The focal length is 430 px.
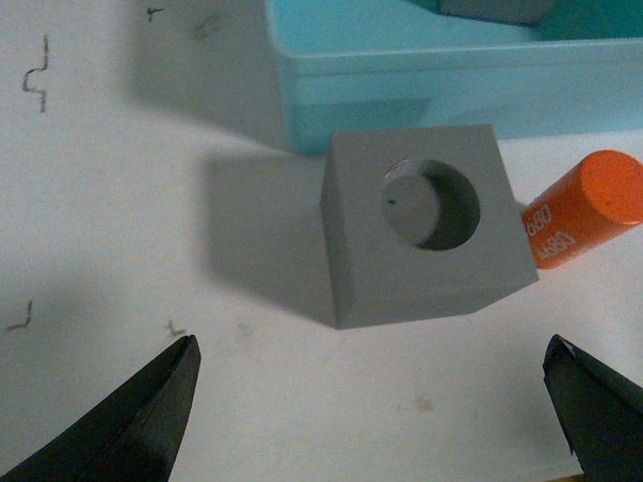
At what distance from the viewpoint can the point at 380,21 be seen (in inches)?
14.29

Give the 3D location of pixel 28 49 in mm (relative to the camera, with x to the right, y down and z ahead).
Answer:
(-222, -145, 324)

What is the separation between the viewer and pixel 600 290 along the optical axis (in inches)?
11.25

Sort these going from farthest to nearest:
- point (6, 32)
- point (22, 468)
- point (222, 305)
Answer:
point (6, 32) > point (222, 305) > point (22, 468)

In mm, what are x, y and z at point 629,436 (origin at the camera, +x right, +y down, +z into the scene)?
(56, 35, 75)

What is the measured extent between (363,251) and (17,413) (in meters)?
0.212

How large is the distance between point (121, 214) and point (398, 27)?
26.8cm

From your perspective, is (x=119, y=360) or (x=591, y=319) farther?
(x=591, y=319)

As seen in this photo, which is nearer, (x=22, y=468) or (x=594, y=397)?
(x=22, y=468)

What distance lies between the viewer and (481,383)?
256mm

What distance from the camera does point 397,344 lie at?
26.1 cm

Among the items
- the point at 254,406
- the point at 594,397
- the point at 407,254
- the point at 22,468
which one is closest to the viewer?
the point at 22,468

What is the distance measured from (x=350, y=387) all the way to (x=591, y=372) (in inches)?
7.09

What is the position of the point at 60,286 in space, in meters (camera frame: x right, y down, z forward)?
(-0.161, 0.028, 0.262)

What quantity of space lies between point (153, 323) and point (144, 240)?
0.055 metres

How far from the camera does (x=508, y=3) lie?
13.56 inches

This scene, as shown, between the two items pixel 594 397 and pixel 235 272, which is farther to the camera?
pixel 235 272

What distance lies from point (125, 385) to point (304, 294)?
0.630ft

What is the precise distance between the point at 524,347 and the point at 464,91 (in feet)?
0.534

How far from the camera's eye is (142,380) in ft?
0.267

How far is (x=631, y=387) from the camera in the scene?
0.263 ft

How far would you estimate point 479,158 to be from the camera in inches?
8.68

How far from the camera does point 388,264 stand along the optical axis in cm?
19.6
